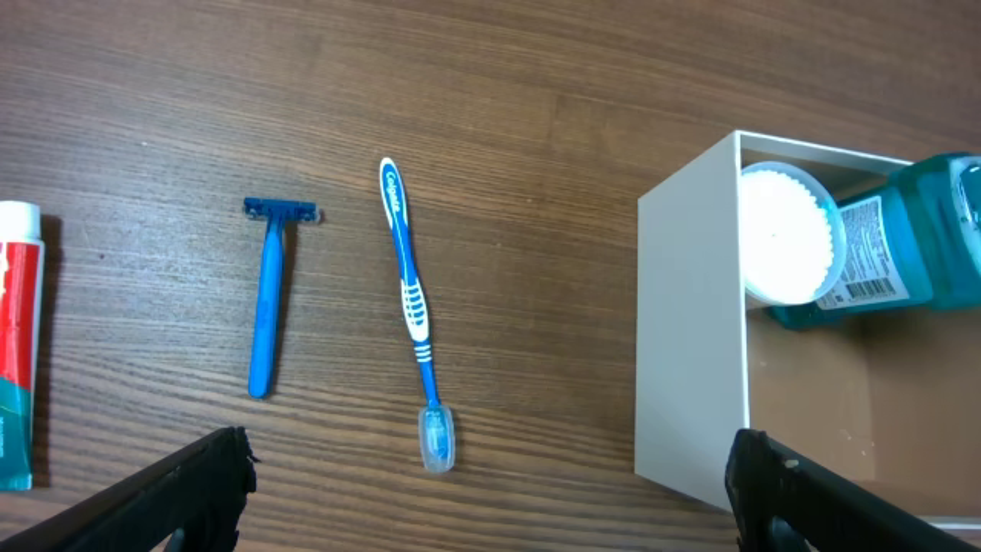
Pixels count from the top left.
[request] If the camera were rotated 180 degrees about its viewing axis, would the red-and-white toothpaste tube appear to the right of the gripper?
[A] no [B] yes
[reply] B
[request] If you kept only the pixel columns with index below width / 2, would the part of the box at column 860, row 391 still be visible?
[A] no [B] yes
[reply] A
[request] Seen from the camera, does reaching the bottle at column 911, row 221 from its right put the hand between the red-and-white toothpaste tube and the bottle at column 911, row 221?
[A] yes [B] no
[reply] B
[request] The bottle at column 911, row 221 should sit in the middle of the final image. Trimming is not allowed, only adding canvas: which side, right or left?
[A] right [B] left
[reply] A
